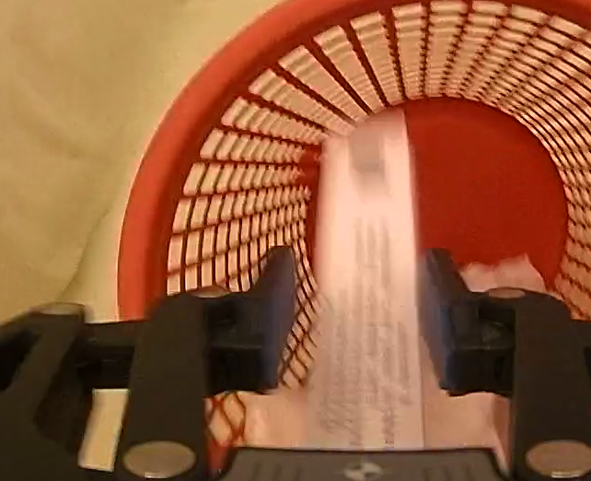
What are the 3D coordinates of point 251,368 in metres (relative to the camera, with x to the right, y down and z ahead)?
(-0.007, 0.020, 0.107)

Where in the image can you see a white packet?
(369, 248)

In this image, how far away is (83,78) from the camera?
0.561 metres

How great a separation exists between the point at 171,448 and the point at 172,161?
0.137 m

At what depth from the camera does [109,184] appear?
0.575 metres

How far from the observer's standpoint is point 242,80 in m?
0.199

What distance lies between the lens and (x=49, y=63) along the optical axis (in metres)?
0.520

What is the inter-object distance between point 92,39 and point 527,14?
476 mm

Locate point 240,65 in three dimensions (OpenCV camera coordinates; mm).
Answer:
(-16, -50, 196)

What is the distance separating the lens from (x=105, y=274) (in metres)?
0.514

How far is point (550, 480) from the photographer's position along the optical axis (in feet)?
0.204

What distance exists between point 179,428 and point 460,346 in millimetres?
48

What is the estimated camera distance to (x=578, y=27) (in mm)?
178

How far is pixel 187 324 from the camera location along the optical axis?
9.7 cm
